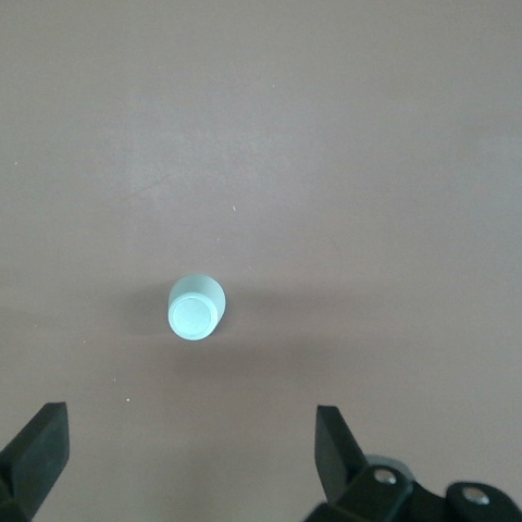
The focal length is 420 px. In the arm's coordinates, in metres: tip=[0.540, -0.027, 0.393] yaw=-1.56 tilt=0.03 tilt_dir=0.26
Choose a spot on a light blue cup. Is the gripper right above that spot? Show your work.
Light blue cup: at (196, 298)
Spot straight below the gripper: (215, 283)
Error right in the image: about -0.021 m
Error up in the image: about -0.008 m
Image right, in the arm's axes = (cos(yaw), sin(yaw)) = (cos(-1.56), sin(-1.56)) = (0.011, -1.000)
Image up, in the arm's axes = (-sin(yaw), cos(yaw)) = (1.000, 0.011)
Move = error right * image right + error up * image up = -0.021 * (0.011, -1.000) + (-0.008) * (1.000, 0.011) = (-0.008, 0.021) m
New position = tip + move = (0.540, -0.027) + (-0.008, 0.021) = (0.532, -0.006) m
Distance to move = sqrt((-0.008)^2 + 0.021^2) = 0.022 m
Lined up (within 0.02 m)? 0.022 >= 0.02, so no
